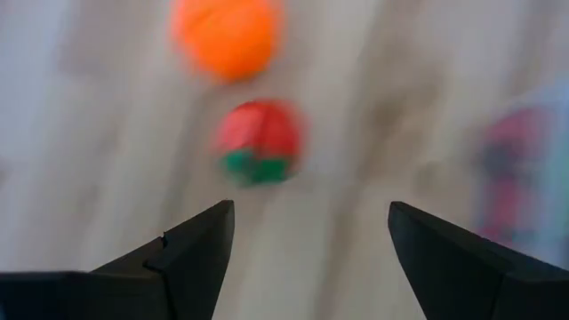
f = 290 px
Q: How far must I push the gripper forward so the fingertips line up with the orange fruit at (x=227, y=36) in cm?
A: 4.6 centimeters
Q: To center the gripper on the orange fruit at (x=227, y=36), go left or right?
A: left
